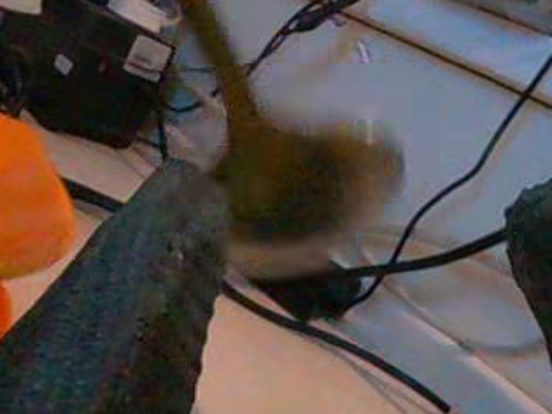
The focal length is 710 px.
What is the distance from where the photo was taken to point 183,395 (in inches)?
3.16

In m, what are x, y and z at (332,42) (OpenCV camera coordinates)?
(0.044, -0.130, 0.548)

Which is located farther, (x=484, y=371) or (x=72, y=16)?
(x=72, y=16)

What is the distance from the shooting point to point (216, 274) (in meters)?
0.09

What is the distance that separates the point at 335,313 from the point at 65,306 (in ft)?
1.34

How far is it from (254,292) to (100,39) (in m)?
0.26

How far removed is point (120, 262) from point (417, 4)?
454mm

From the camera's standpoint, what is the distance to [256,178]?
110 mm

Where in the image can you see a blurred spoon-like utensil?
[274, 174]

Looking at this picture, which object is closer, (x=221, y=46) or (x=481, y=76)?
(x=221, y=46)

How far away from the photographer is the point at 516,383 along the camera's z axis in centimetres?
41.8

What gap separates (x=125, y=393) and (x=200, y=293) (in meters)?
0.02

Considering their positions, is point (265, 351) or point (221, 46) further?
point (265, 351)

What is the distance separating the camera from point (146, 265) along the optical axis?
0.08 meters

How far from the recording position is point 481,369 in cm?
42.9

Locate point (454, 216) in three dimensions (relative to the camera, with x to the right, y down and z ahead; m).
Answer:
(0.117, 0.007, 0.454)

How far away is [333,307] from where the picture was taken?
466 millimetres

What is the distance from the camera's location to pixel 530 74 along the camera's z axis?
42.9 centimetres
